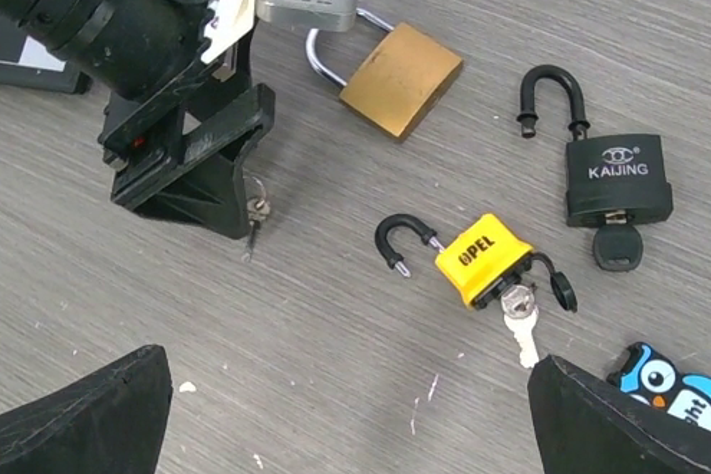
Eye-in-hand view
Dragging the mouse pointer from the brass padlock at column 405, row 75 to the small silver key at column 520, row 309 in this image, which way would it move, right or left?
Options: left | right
right

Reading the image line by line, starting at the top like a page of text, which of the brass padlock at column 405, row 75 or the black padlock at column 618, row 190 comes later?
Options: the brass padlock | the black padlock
the black padlock

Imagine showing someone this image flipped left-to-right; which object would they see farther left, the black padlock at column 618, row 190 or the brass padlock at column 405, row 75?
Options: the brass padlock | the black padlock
the black padlock

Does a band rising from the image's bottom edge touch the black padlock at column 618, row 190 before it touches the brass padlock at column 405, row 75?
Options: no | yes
yes

